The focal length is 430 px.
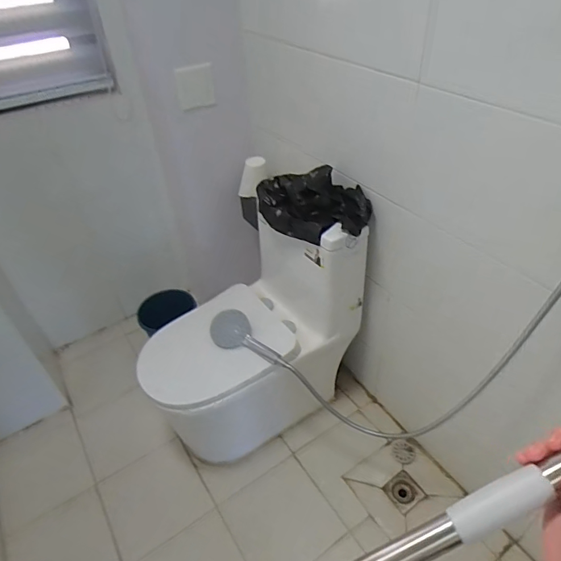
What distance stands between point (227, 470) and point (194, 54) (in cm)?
137.0

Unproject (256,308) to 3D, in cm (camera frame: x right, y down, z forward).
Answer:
(-7.8, 9.0, 138.1)

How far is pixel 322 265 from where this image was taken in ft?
3.88

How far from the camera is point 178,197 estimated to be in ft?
5.80

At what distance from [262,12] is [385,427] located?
1.46 metres

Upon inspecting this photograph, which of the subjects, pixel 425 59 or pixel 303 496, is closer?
pixel 425 59

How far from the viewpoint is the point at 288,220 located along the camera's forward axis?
1.18 metres

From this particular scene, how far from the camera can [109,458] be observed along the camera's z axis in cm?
146.9

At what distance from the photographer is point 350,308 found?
4.332ft

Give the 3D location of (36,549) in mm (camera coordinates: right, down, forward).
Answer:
(-712, 787, 1272)

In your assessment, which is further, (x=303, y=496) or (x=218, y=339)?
(x=303, y=496)

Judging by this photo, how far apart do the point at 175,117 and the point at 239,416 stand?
1082mm

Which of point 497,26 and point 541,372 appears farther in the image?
point 541,372

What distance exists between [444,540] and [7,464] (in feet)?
5.25

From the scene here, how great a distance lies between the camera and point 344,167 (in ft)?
4.30

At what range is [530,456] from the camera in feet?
1.14

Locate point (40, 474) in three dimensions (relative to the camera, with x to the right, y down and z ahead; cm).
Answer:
(-80.1, 64.6, 145.0)

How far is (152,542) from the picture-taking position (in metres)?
1.30

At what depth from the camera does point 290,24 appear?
1.43 m

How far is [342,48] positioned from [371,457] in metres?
1.44

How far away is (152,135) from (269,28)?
57.2cm

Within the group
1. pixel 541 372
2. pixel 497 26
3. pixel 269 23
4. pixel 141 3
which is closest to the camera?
pixel 497 26

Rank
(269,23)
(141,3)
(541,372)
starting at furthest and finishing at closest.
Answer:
1. (269,23)
2. (141,3)
3. (541,372)
